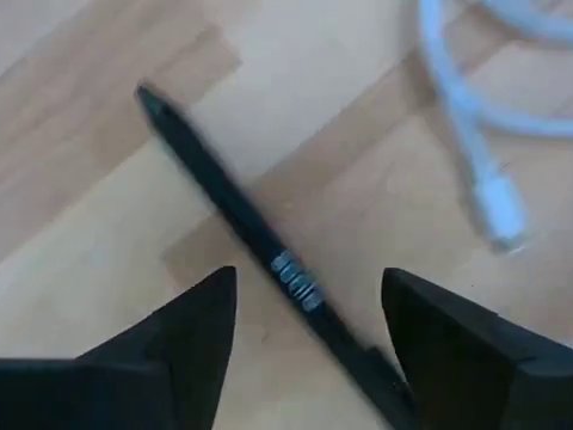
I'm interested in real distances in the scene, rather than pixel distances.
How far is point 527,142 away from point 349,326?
0.242 feet

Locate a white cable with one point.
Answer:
(478, 142)

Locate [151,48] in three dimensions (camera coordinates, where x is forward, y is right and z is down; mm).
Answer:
(109, -39, -48)

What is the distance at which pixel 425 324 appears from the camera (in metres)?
0.075

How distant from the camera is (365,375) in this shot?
0.115 meters

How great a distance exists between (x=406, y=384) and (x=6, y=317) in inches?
4.56

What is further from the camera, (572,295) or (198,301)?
(572,295)

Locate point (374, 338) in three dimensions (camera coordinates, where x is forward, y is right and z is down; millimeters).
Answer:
(116, 26, 37)

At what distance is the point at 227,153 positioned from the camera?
112 mm

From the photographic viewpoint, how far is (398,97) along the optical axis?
11.2 cm

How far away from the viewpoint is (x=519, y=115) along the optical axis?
11.3 cm

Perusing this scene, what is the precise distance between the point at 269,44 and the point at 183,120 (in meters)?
0.033

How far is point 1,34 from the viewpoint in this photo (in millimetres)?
107

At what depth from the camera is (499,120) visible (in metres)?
0.113

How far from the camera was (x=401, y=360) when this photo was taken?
3.32 inches

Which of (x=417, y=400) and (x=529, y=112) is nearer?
(x=417, y=400)

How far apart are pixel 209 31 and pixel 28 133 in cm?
6.1

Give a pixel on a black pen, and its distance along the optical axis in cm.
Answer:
[236,215], 11.1 cm
